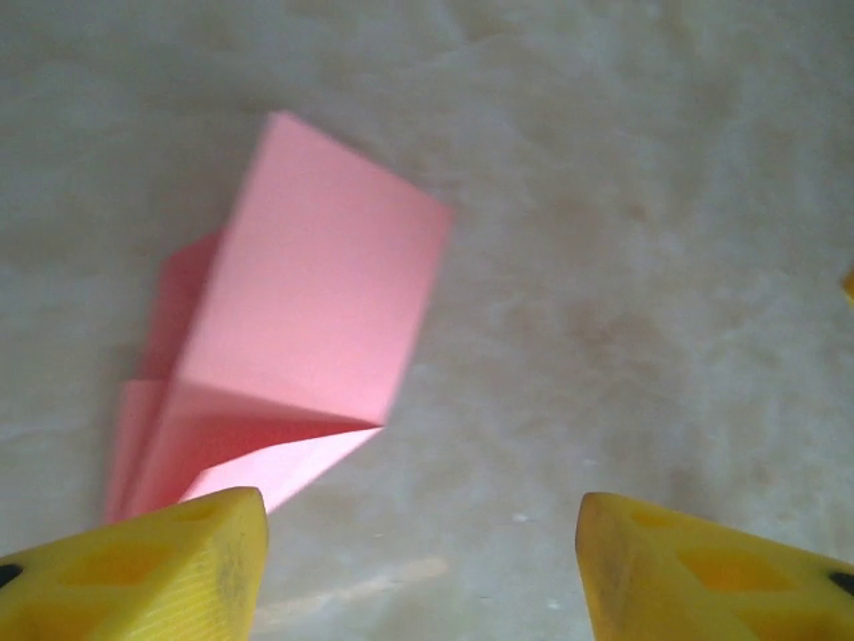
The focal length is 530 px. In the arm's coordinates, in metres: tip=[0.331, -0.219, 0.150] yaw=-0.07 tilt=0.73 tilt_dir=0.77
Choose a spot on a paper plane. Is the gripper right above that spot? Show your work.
Paper plane: pixel (264, 406)
Going straight down, the gripper lands at: (263, 435)
Offset right in the image ≈ 0.001 m
Offset up in the image ≈ 0.010 m
Image right, in the arm's axes = (cos(yaw), sin(yaw)) = (cos(-0.07), sin(-0.07)) = (0.998, -0.070)
Image up, in the arm's axes = (-sin(yaw), cos(yaw)) = (0.070, 0.998)
Move = offset right × image right + offset up × image up = 0.001 × (0.998, -0.070) + 0.010 × (0.070, 0.998) = (0.002, 0.010) m
Goal = tip + move = (0.331, -0.219) + (0.002, 0.010) = (0.333, -0.209) m
Distance to move = √(0.002² + 0.010²) = 0.010 m
Lined up (within 0.02 m)? 0.010 < 0.02, so yes
